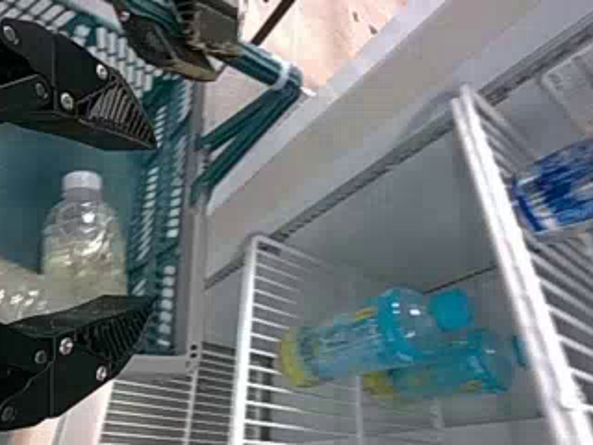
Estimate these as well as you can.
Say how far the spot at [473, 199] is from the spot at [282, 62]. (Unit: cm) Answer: Around 29.5 cm.
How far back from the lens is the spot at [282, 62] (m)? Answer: 0.224 m from the camera.
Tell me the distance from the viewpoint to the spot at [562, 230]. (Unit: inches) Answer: Its depth is about 9.8 in.
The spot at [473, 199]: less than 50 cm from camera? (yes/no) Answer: yes
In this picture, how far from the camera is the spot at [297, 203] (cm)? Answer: About 44.3 cm from the camera.
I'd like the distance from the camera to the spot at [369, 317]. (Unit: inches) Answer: The camera is 14.0 in from the spot at [369, 317].
